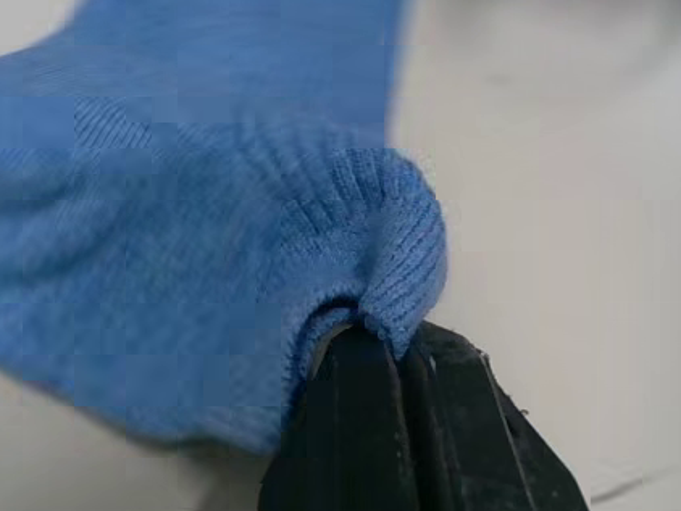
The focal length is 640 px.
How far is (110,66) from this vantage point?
0.131m

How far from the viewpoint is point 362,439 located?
6.4cm

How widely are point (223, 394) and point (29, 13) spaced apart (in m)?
0.103

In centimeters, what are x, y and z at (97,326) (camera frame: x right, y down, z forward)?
(-3.8, 1.1, 9.9)

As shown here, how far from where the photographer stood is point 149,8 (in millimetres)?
152

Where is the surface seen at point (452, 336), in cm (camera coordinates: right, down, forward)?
(1.4, 1.0, 8.3)

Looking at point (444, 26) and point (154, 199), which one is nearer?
point (154, 199)

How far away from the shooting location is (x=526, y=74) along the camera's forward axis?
0.179 metres

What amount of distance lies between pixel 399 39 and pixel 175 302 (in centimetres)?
10.3

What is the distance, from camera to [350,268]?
0.311 feet

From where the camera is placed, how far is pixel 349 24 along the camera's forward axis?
0.553 feet

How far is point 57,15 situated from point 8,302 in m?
0.078

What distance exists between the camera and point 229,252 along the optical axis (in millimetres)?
107

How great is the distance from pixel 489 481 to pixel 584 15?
0.191 m

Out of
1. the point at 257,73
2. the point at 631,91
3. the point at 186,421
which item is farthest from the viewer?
the point at 631,91

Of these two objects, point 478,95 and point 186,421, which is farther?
point 478,95

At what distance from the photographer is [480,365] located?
0.077 m

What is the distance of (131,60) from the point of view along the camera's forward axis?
0.137m

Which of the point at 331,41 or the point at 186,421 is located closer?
the point at 186,421

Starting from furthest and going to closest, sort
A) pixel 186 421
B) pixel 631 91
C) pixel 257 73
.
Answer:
pixel 631 91 > pixel 257 73 > pixel 186 421

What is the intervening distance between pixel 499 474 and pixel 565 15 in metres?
0.184

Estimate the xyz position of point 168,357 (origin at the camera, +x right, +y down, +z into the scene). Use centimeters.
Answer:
(-2.7, 1.6, 9.8)
